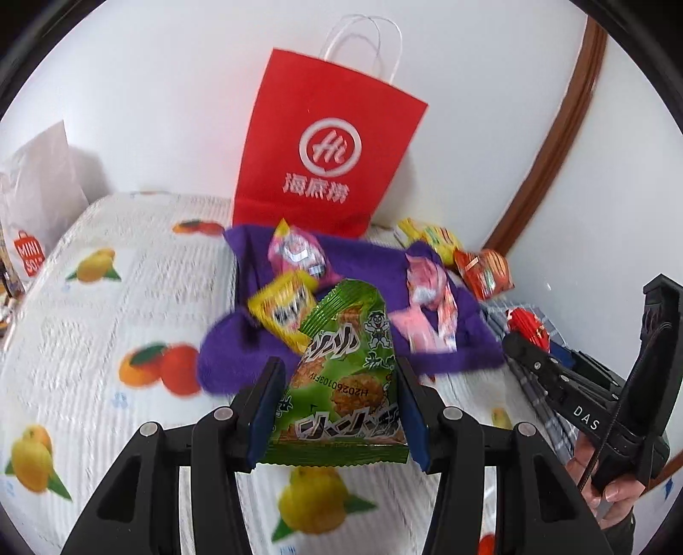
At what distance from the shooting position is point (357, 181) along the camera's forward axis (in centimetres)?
36.0

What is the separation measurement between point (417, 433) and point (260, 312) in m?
0.195

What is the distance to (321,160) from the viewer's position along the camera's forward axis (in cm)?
32.3

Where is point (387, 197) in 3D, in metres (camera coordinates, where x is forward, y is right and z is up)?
(0.528, 0.108, 0.213)

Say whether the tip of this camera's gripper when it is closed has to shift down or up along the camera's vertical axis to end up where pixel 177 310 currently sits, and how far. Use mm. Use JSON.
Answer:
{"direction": "up", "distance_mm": 21}

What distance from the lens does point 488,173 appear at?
52.3cm

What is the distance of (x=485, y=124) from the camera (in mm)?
419

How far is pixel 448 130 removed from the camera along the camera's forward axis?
428 millimetres

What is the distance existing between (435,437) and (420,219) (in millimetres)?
596

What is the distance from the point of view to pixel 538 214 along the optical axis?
1.829ft

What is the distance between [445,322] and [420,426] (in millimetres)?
294

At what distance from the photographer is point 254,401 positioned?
79mm

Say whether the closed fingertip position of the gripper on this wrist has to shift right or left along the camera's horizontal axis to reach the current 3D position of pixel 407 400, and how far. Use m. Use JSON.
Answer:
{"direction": "right", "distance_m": 0.025}

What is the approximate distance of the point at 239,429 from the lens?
67 millimetres

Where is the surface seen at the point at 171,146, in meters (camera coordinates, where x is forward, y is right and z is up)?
(0.332, -0.287, 0.262)

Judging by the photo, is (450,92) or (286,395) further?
(450,92)

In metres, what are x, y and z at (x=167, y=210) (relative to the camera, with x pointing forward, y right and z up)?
(0.350, -0.279, 0.143)

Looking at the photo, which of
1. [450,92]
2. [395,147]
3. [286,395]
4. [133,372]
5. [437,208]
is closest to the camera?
[286,395]

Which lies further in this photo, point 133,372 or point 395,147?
point 395,147

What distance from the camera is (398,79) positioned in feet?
1.101

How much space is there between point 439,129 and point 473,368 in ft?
1.484

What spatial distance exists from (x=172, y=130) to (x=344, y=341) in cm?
46.4

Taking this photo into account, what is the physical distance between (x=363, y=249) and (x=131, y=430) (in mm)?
367

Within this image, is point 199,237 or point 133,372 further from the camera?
point 199,237

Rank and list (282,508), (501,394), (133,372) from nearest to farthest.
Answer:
(282,508) → (133,372) → (501,394)

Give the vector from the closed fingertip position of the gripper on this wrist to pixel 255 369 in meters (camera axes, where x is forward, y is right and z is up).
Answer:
(0.058, -0.062, -0.020)

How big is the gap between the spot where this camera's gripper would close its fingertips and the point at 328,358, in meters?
0.037
